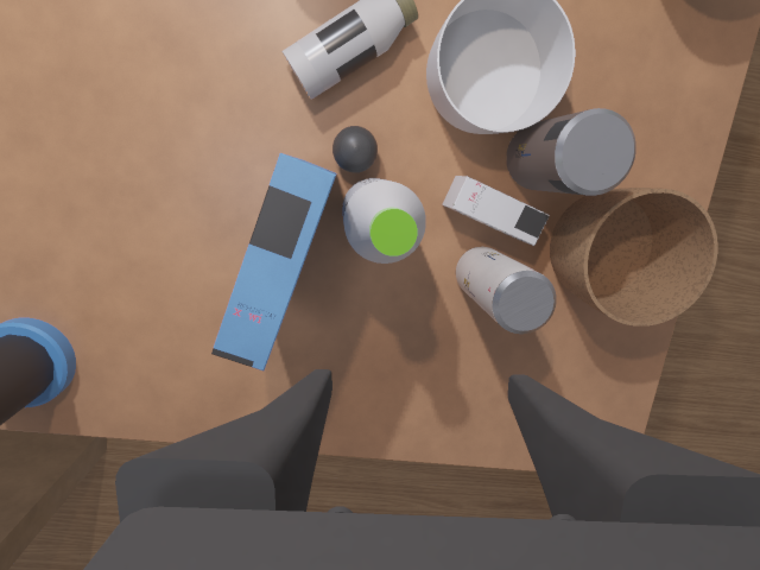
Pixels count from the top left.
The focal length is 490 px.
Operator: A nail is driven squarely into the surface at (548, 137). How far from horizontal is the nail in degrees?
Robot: ~0 degrees
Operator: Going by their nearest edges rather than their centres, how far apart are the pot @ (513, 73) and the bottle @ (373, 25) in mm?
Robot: ~22 millimetres
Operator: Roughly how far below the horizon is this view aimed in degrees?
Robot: ~76 degrees
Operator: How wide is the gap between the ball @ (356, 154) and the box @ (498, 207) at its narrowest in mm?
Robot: ~82 millimetres
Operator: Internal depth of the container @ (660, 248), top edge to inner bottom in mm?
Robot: ~83 millimetres
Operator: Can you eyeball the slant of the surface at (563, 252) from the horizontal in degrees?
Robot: ~87 degrees
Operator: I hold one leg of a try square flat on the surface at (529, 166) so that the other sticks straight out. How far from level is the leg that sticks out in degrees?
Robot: ~0 degrees
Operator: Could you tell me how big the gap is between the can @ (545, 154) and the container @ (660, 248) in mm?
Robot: ~25 millimetres
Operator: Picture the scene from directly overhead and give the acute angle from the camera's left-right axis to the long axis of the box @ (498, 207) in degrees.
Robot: ~24 degrees
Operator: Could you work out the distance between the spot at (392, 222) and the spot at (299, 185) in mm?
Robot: ~61 millimetres
